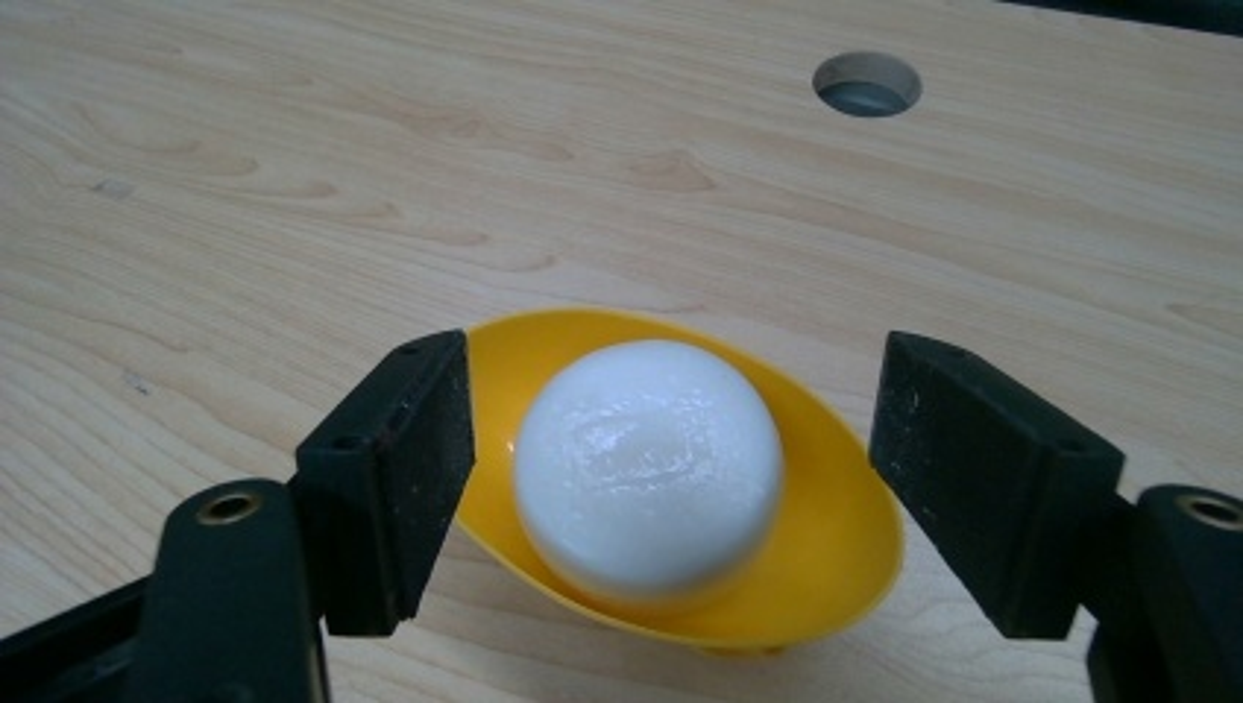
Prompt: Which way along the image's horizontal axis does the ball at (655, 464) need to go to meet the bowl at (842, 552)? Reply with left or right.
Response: right

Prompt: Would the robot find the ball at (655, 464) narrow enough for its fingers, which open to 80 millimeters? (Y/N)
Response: Y

